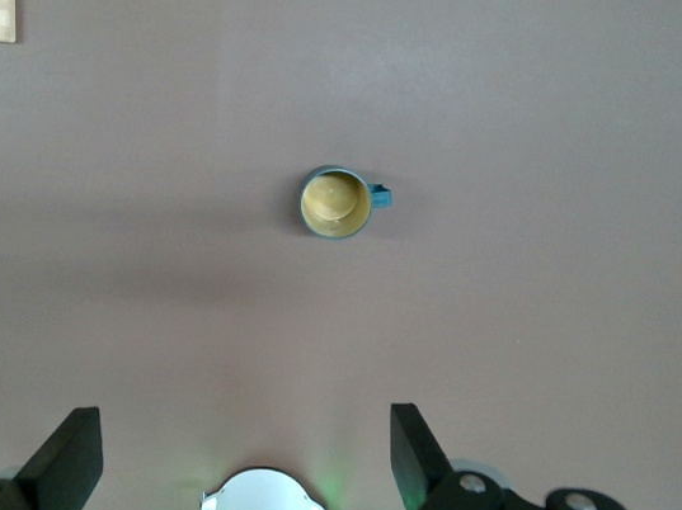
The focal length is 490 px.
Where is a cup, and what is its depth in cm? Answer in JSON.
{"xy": [339, 201], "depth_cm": 64.3}
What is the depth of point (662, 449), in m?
0.699
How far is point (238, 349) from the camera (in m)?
0.699
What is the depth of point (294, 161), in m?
0.639
